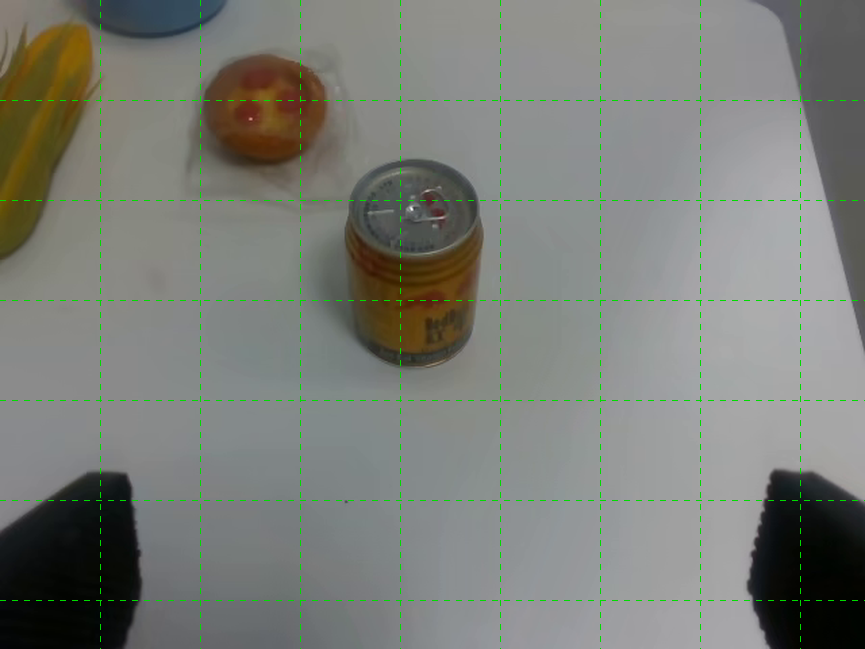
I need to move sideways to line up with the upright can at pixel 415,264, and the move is 10 millimetres to the left.
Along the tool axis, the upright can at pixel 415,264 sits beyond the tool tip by 244 millimetres.
